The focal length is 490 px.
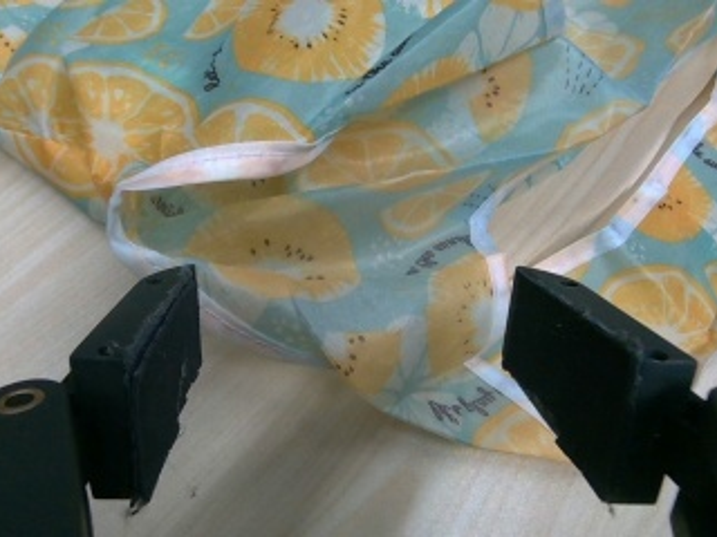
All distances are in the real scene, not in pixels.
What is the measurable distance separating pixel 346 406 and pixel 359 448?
0.041 feet

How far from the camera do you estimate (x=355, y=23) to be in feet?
0.412

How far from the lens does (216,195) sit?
5.11 inches

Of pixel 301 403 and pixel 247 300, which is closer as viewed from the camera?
pixel 247 300

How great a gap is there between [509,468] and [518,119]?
104 mm

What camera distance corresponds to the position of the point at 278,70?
12.3cm

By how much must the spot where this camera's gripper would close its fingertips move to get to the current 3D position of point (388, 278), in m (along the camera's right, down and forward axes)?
(0.010, -0.005, 0.022)

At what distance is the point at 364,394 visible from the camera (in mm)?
125

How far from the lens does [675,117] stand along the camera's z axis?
0.212m

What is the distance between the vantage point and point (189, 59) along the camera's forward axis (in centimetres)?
14.6

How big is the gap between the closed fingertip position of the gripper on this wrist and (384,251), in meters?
0.031

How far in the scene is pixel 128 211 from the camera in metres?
0.119

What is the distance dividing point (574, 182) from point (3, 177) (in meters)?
0.207

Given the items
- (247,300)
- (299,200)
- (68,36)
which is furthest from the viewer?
(68,36)

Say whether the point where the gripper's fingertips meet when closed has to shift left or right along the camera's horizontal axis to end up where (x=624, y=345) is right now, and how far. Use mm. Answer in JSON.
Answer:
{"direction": "right", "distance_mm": 40}

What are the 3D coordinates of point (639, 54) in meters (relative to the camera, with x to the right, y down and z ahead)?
(0.098, -0.075, 0.180)

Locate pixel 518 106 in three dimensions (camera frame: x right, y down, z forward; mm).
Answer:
(47, -48, 150)

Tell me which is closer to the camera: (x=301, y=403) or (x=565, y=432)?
(x=565, y=432)

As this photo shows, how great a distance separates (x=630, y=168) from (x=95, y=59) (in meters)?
0.194

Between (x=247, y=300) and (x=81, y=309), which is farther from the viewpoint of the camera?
(x=81, y=309)

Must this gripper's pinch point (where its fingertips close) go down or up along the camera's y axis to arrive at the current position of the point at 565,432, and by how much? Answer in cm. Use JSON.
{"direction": "down", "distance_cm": 2.0}

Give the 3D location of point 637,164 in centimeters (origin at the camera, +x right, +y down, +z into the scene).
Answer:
(10.8, -4.0, 19.9)

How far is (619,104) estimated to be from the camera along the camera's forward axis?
0.514 feet

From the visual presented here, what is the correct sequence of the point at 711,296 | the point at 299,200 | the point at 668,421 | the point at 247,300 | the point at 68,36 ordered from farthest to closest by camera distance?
the point at 711,296 → the point at 68,36 → the point at 299,200 → the point at 247,300 → the point at 668,421

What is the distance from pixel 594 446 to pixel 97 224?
15.2 centimetres

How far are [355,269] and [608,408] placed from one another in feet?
0.239

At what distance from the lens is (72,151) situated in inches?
5.78
